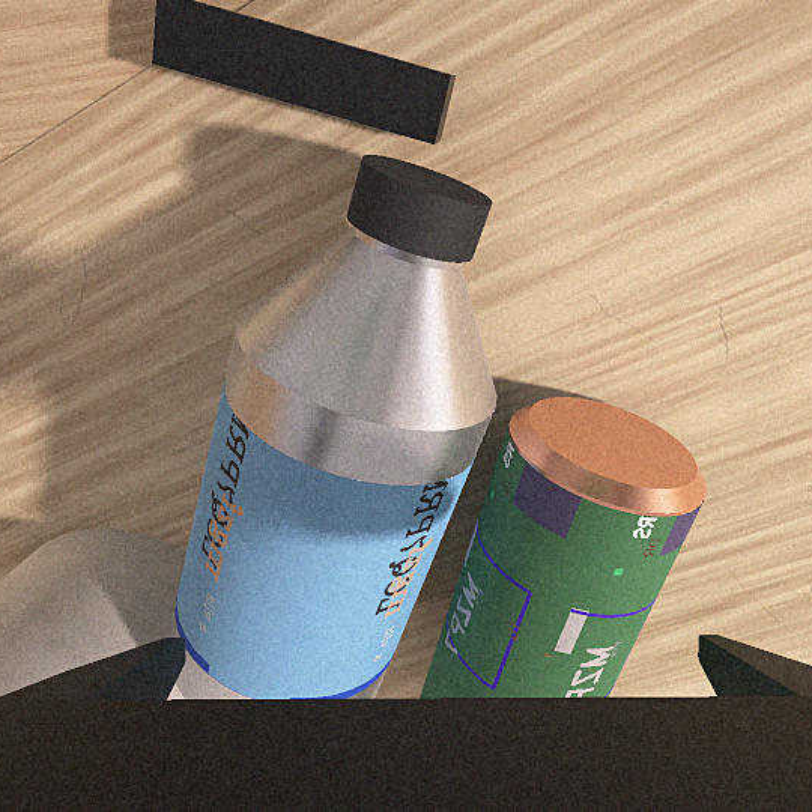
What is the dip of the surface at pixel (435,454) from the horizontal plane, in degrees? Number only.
41
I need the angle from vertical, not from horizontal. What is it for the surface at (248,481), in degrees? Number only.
61
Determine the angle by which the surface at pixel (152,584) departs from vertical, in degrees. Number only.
2
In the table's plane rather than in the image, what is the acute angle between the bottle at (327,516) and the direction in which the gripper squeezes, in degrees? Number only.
71
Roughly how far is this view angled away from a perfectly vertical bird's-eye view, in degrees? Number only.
26
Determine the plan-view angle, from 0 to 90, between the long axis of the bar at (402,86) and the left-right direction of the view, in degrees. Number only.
13
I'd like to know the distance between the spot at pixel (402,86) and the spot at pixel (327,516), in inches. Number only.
4.0
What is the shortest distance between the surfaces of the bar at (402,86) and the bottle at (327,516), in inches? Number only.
0.3
